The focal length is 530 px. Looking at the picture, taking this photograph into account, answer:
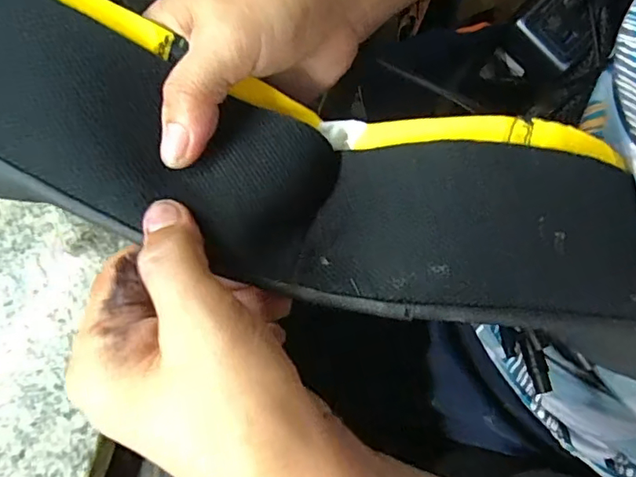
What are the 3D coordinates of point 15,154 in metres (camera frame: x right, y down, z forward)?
(-0.114, -0.033, 0.210)

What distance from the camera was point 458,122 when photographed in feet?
0.701

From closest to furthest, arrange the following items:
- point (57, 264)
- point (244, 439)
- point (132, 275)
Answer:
point (244, 439) → point (132, 275) → point (57, 264)

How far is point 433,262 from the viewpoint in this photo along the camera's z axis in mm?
194

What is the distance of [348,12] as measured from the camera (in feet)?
0.741

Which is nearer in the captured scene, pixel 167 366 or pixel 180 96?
pixel 167 366

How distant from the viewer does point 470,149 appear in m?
0.203

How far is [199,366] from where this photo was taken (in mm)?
169

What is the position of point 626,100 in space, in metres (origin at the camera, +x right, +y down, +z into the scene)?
(0.143, -0.064, 0.226)

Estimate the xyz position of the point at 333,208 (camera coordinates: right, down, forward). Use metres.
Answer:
(0.007, -0.013, 0.223)

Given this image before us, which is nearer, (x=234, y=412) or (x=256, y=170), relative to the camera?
(x=234, y=412)

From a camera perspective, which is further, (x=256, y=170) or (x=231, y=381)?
(x=256, y=170)

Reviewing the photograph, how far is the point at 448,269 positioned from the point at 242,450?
0.297ft

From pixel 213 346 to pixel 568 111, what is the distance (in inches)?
9.66

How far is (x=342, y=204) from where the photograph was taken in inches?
8.74

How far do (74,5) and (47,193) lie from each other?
73 millimetres

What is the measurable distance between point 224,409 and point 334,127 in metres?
0.123

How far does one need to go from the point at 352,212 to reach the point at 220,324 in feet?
0.244

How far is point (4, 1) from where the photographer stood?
7.97 inches

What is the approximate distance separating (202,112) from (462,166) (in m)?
0.103

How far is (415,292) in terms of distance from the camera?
19.4cm

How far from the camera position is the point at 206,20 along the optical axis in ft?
0.657

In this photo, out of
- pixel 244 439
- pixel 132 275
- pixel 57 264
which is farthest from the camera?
pixel 57 264
